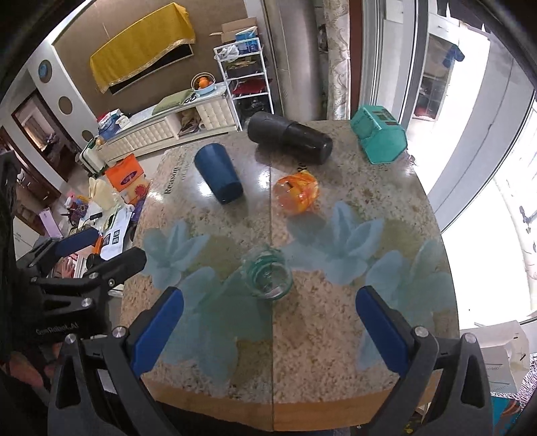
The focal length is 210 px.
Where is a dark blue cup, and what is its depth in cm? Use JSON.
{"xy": [219, 173], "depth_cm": 35.7}
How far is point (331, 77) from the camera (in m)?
1.12
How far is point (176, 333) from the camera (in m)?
0.29
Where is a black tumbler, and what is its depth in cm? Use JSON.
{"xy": [290, 132], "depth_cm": 36.6}
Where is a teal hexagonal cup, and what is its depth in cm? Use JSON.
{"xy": [378, 134], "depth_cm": 31.3}
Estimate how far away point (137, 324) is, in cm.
7.0
